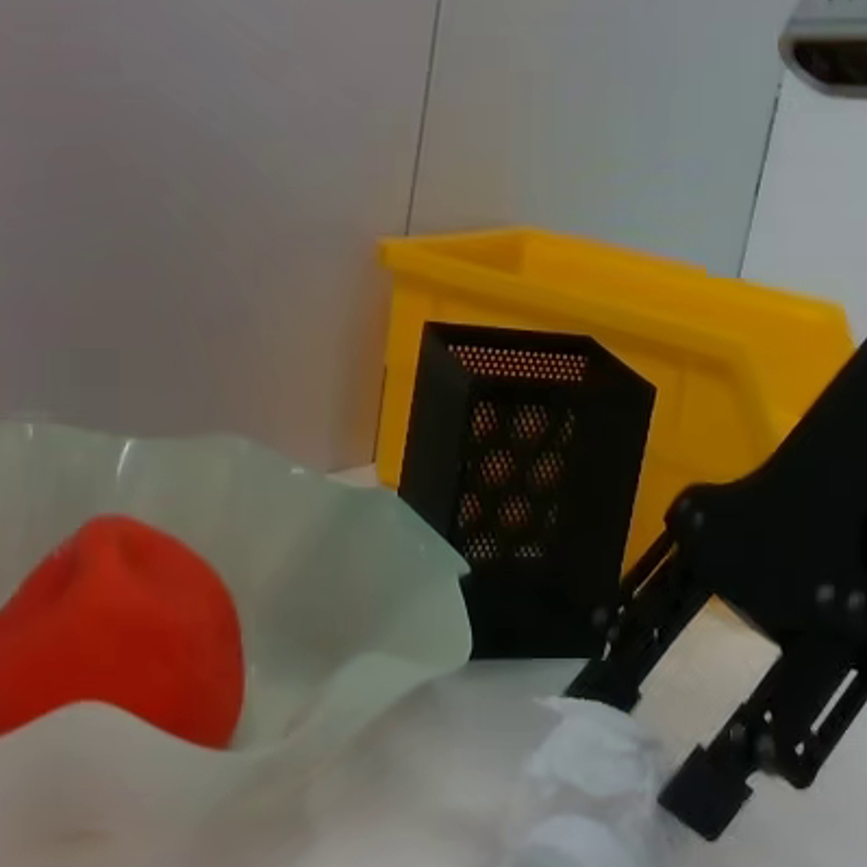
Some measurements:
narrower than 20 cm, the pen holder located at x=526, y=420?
yes

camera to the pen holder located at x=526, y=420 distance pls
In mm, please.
about 463 mm

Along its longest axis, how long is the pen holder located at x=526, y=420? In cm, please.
about 13.1 cm

